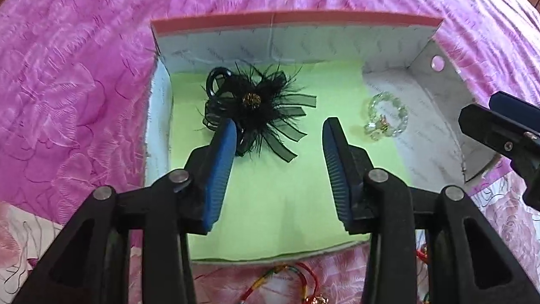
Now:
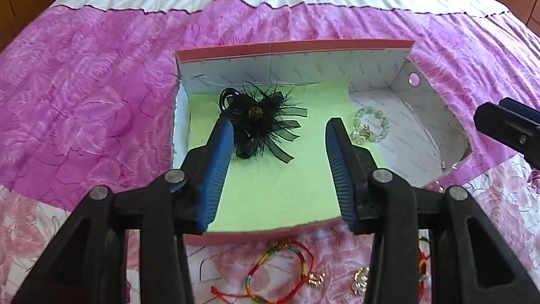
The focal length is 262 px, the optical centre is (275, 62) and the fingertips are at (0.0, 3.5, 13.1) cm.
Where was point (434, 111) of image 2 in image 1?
[457, 101]
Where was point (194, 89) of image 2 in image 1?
[176, 67]
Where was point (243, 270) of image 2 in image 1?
[234, 295]
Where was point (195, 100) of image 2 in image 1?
[179, 80]
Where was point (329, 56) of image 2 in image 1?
[344, 31]
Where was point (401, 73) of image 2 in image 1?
[422, 54]
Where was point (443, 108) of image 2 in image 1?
[469, 99]
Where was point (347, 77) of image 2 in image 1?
[362, 55]
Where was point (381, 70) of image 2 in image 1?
[401, 50]
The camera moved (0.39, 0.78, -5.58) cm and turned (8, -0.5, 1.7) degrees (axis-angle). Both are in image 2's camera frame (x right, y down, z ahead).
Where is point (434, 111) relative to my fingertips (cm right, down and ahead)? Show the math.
Match in image 1: (457, 101)
Lens distortion: too large to triangulate
Depth by eye ≈ 26.5 cm
Right of the camera ≈ 18.7 cm
Down from the camera ≈ 5.8 cm
From the fingertips = (right, down, depth) - fingertips = (18.7, 5.8, 26.5) - (0.0, 3.5, 13.1) = (18.7, 2.3, 13.4) cm
Between the fingers? no
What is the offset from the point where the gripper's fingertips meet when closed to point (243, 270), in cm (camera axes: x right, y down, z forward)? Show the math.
Match in image 1: (234, 295)
Lens distortion: too large to triangulate
Depth by eye ≈ 15.4 cm
Right of the camera ≈ -2.5 cm
Down from the camera ≈ 16.2 cm
From the fingertips = (right, down, depth) - fingertips = (-2.5, 16.2, 15.4) - (0.0, 3.5, 13.1) = (-2.5, 12.7, 2.3) cm
Between the fingers? no
